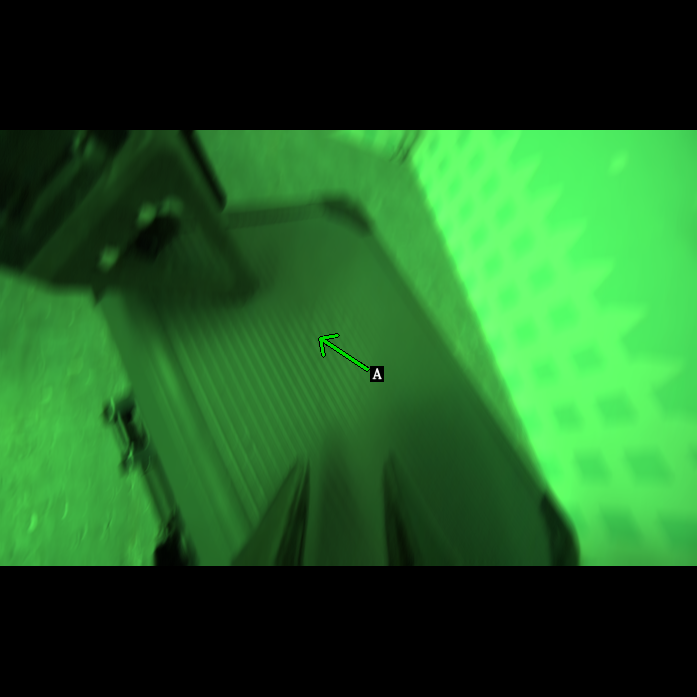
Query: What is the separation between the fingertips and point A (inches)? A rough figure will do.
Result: 3 inches
